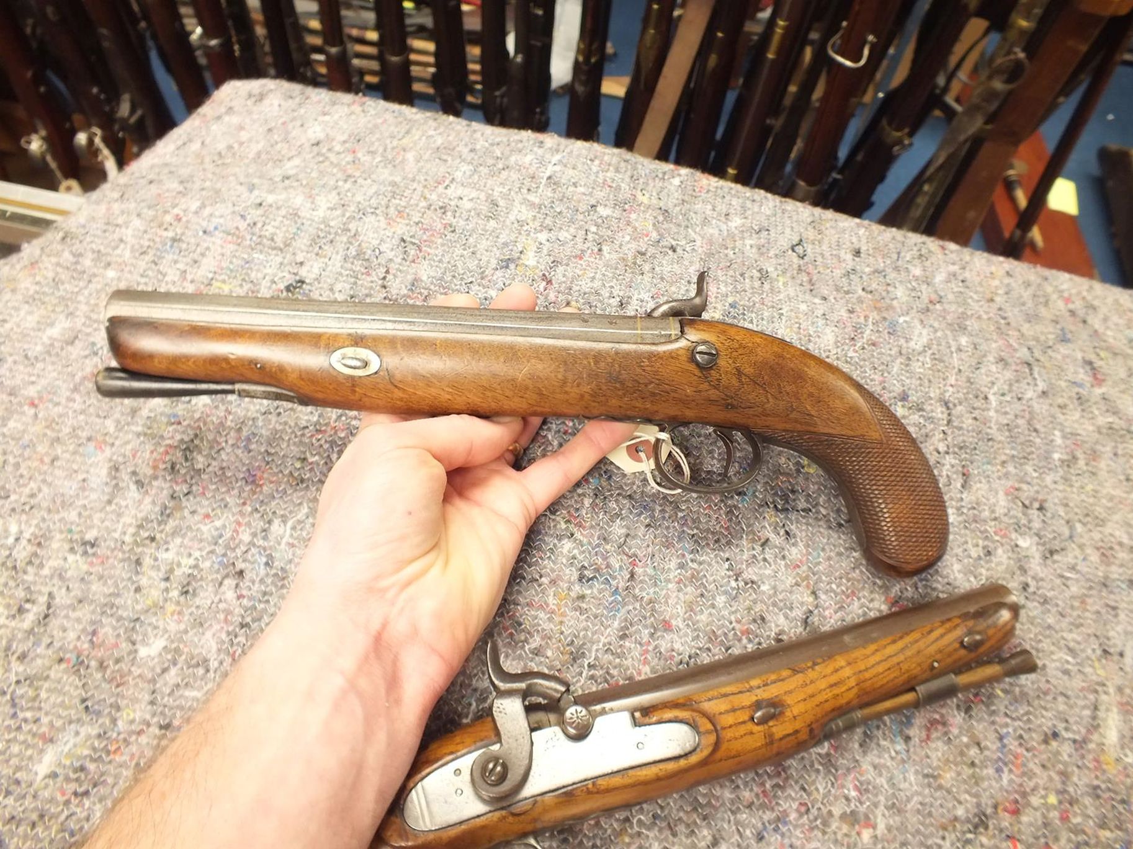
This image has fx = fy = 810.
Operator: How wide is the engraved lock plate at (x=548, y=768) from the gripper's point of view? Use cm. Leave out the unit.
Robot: 2.4
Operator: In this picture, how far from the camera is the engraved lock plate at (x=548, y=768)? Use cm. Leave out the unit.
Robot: 31.1
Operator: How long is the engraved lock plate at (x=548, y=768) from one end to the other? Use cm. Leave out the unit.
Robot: 11.7
